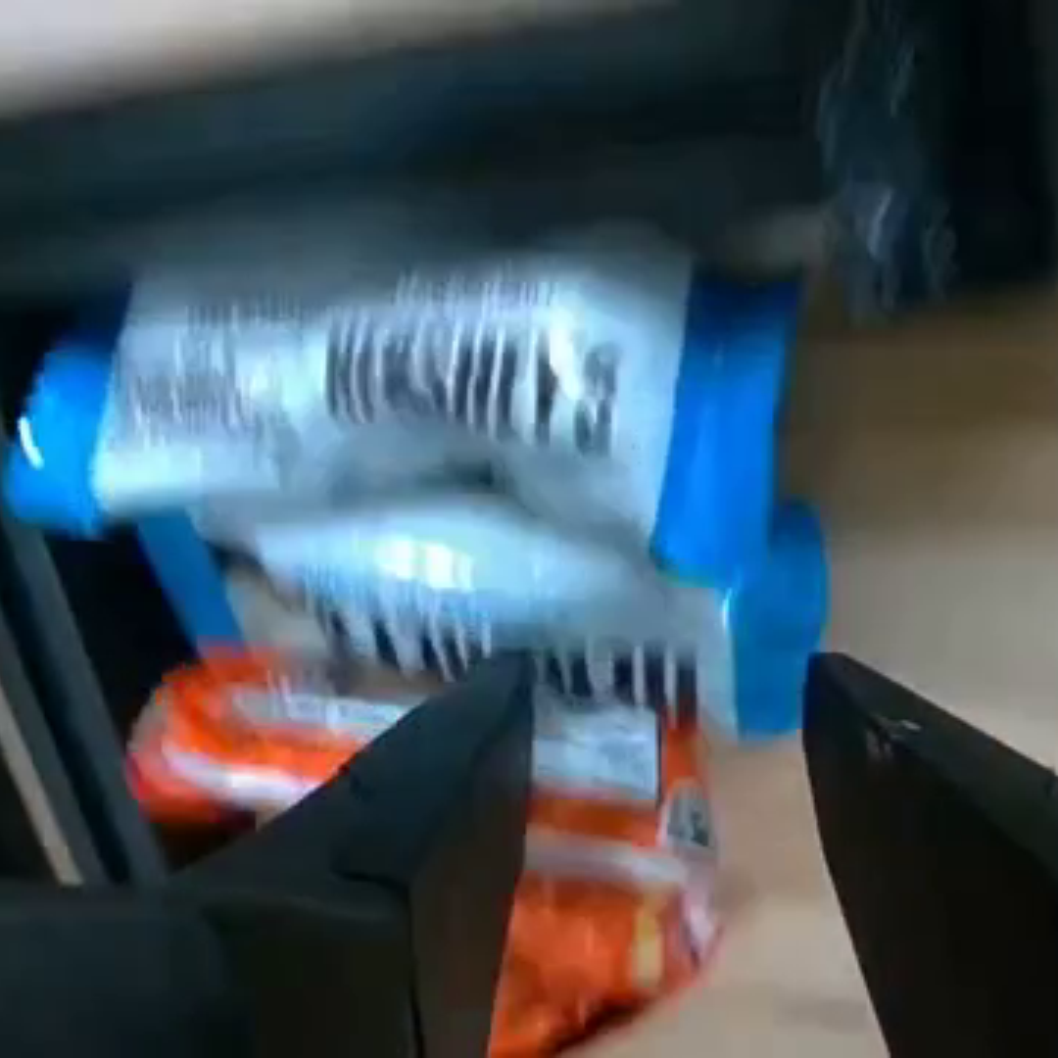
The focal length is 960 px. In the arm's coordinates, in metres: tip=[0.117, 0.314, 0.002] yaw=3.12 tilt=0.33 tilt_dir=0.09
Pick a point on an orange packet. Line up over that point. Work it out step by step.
Orange packet: pixel (580, 827)
Going straight down, the gripper lands at: (678, 703)
Gap right in the image ~ -0.012 m
Gap up in the image ~ -0.021 m
Image right, in the arm's axes = (cos(yaw), sin(yaw)) = (cos(3.12), sin(3.12)) = (-1.000, 0.022)
Image up, in the arm's axes = (-sin(yaw), cos(yaw)) = (-0.022, -1.000)
Move = gap right * image right + gap up * image up = -0.012 * (-1.000, 0.022) + (-0.021) * (-0.022, -1.000) = (0.012, 0.021) m
New position = tip + move = (0.117, 0.314) + (0.012, 0.021) = (0.129, 0.335) m
Distance to move = sqrt(0.012**2 + 0.021**2) = 0.024 m
Lined up already (within 0.02 m)? 0.024 >= 0.02, so no
